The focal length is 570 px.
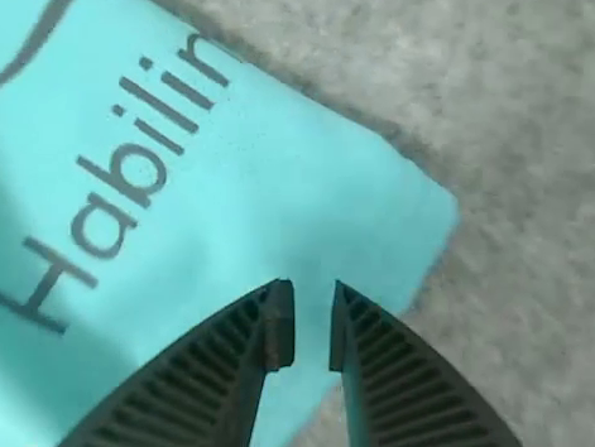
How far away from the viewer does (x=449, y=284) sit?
0.528 ft

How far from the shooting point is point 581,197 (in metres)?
0.16

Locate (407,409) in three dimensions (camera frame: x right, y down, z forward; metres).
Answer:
(0.018, 0.030, 0.091)

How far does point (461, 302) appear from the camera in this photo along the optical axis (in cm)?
16.3

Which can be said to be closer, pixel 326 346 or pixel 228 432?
pixel 228 432

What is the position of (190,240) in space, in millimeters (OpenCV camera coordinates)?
(-27, 4, 145)

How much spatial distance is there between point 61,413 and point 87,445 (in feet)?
0.22

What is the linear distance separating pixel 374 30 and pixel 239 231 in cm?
6.1

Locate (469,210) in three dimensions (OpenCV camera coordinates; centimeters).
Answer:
(4.8, -0.4, 15.7)

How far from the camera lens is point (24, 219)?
0.14 metres

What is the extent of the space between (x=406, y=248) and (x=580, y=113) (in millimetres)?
63

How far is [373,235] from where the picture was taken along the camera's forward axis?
0.15 meters

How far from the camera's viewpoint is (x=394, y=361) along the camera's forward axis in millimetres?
105

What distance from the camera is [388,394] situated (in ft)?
0.31

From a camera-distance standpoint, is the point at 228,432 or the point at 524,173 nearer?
the point at 228,432

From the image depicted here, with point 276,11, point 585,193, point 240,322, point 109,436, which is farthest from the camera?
point 585,193

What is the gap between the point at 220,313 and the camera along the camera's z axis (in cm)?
11.6

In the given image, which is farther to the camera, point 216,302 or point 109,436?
point 216,302

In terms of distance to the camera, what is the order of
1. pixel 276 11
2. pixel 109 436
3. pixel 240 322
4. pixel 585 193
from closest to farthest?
pixel 109 436, pixel 240 322, pixel 276 11, pixel 585 193

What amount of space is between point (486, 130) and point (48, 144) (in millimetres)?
111

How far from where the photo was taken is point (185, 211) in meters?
0.14

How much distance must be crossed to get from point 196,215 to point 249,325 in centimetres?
4.0

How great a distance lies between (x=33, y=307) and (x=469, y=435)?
0.347ft
